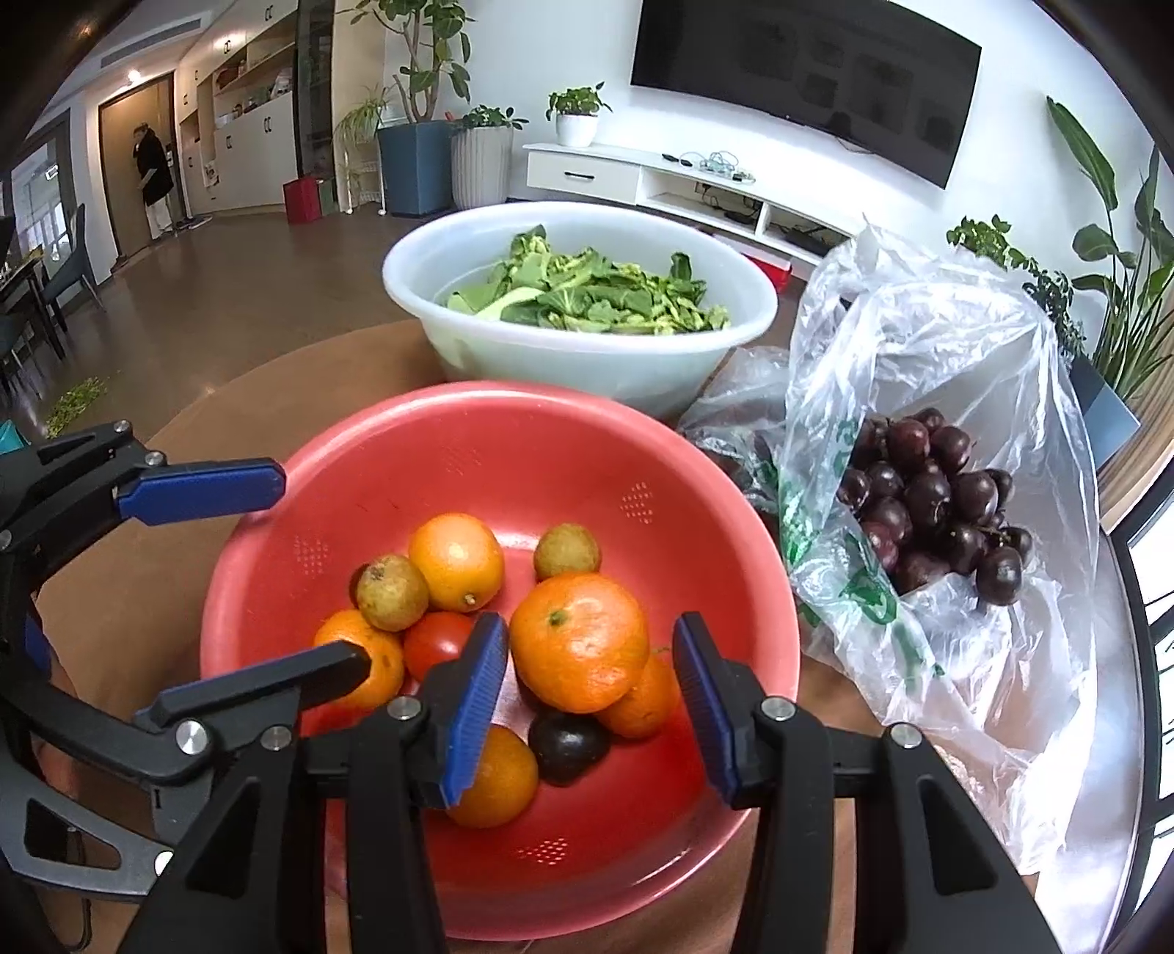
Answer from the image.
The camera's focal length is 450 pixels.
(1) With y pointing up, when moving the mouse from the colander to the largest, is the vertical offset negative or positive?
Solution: Positive
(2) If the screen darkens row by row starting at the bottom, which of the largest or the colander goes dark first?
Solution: The colander
